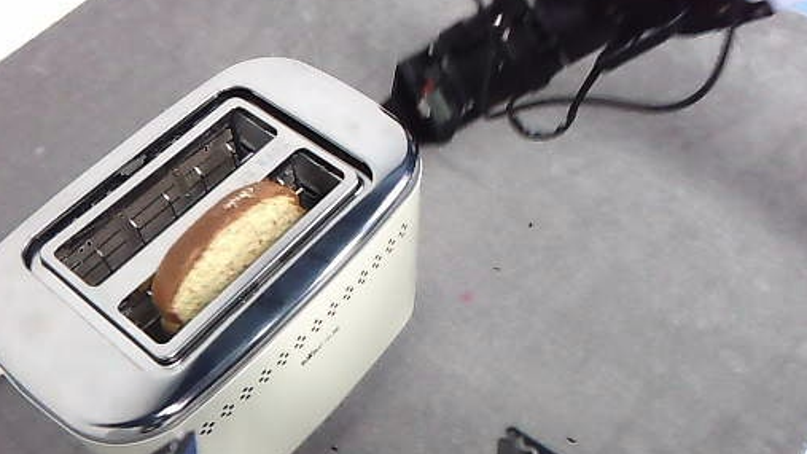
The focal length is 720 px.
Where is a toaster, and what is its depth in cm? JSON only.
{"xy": [268, 359], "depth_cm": 37.8}
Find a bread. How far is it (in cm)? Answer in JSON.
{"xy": [253, 215], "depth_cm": 38.5}
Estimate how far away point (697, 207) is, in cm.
60.7
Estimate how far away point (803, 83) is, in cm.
67.0
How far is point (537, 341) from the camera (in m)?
0.55
